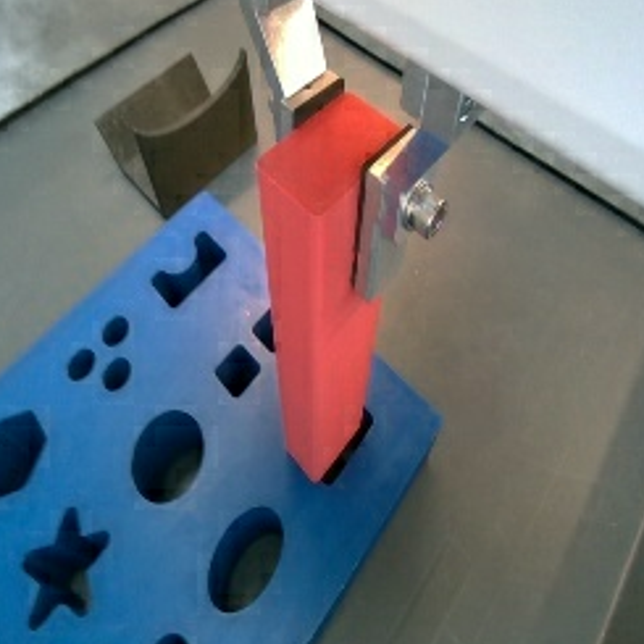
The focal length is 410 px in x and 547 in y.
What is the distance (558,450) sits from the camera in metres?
0.29

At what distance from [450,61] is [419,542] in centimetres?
24.2

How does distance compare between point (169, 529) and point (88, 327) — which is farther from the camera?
point (88, 327)

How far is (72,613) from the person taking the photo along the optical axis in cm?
20.6

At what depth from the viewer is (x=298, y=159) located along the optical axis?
0.12m

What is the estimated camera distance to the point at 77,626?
0.20m

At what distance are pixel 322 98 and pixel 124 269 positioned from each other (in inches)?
8.96

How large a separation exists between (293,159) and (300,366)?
64 millimetres

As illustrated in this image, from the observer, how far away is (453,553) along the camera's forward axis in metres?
0.26

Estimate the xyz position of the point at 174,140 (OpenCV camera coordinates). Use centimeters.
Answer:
(-13.0, -12.0, 35.9)

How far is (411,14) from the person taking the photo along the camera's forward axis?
0.246ft

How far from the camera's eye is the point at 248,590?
0.25 metres

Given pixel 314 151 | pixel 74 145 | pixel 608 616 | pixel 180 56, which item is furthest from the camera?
pixel 180 56

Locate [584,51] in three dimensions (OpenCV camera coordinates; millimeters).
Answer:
(39, -30, 61)

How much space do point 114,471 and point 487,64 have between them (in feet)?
0.80

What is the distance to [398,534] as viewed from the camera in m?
0.27

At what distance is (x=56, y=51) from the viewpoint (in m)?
0.47

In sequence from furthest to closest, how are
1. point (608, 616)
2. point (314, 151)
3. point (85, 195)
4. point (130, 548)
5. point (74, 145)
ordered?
point (74, 145) → point (85, 195) → point (608, 616) → point (130, 548) → point (314, 151)

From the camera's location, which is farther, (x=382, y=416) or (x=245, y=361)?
(x=245, y=361)

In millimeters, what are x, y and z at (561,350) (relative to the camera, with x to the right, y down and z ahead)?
(188, 17, 323)

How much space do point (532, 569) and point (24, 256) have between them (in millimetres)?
456

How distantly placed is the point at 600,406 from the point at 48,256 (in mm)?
474

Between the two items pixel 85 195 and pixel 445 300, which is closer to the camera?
pixel 445 300
